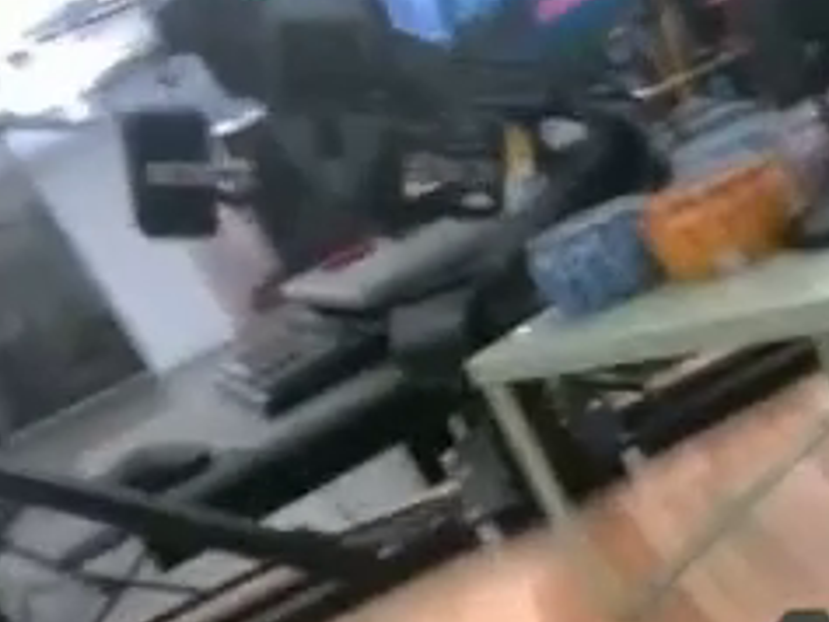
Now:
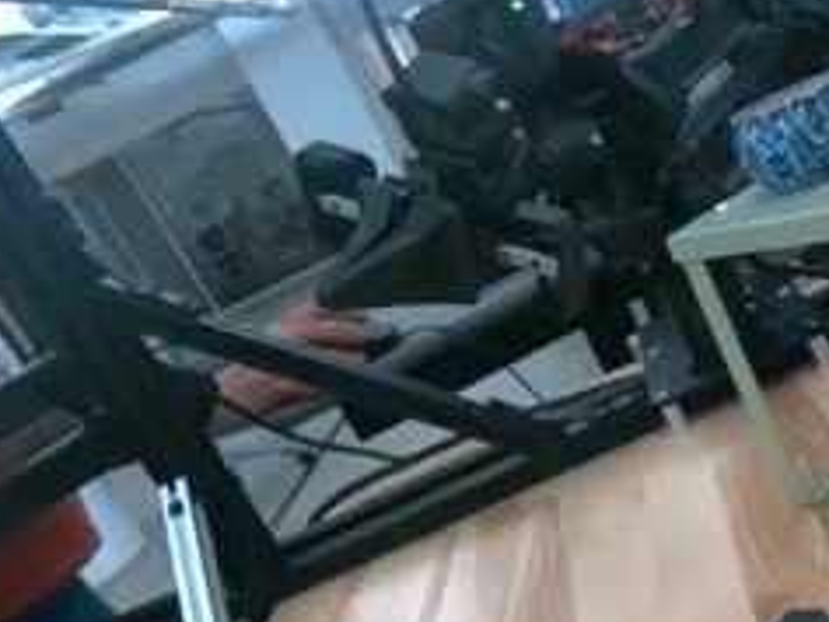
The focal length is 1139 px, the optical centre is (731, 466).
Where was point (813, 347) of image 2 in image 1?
[625, 460]
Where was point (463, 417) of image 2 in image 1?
[269, 545]
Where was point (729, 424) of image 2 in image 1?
[544, 542]
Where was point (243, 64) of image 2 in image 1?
[34, 178]
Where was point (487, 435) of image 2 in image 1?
[297, 561]
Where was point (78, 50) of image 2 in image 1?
out of view
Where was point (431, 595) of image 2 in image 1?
out of view
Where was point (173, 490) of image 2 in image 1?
out of view
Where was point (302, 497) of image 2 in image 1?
out of view
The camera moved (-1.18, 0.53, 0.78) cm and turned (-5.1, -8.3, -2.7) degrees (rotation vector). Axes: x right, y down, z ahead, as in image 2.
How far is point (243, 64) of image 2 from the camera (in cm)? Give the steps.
Match in image 1: (34, 178)
Lens distortion: small
Corrected for the turn = (34, 178) rotated by (5.1, 8.3, 2.7) degrees = (244, 65)
Disparity in x = 244 - 243 = 1 px, too small to triangulate
Depth ≈ 364.9 cm
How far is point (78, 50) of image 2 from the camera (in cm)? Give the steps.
Match in image 1: out of view, so can't triangulate
Depth ≈ 351.3 cm
